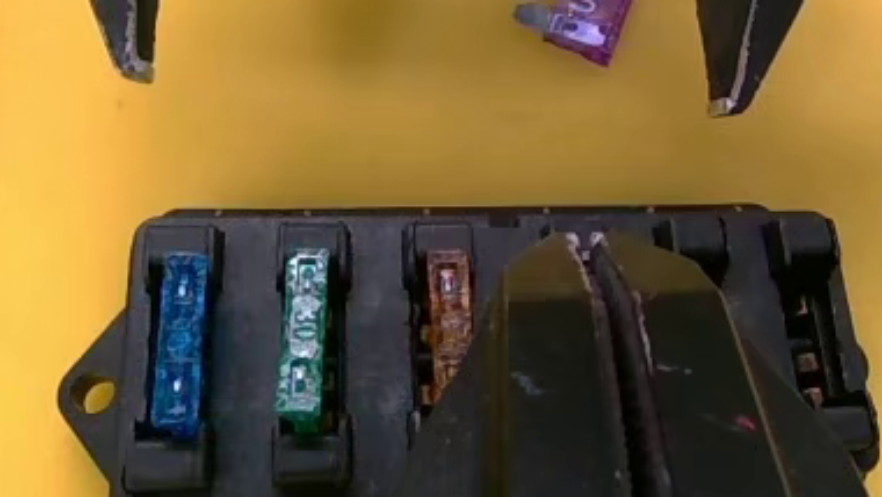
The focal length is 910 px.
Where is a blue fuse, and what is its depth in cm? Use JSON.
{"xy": [186, 270], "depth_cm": 10.6}
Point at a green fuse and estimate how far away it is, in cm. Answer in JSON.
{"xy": [305, 312], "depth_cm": 10.5}
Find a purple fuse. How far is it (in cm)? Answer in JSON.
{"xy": [583, 22], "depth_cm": 15.6}
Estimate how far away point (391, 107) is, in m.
0.15
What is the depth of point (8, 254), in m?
0.13
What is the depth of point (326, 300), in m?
0.11
